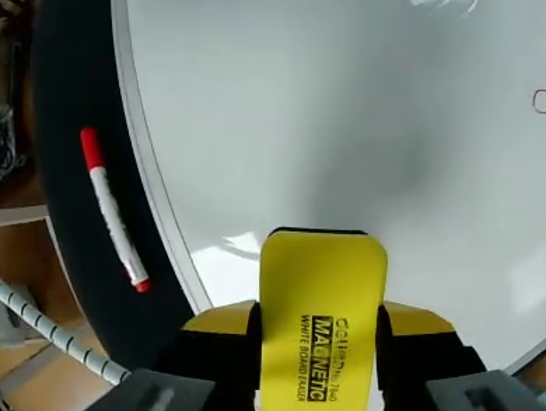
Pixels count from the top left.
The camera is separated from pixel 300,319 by 10.1 cm.
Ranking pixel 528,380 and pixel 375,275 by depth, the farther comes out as pixel 528,380.
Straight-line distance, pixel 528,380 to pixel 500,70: 35.0 cm.
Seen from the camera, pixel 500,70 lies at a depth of 18.0 cm.
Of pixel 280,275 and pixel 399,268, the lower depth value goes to pixel 280,275.
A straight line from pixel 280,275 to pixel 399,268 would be 13.8 cm long.
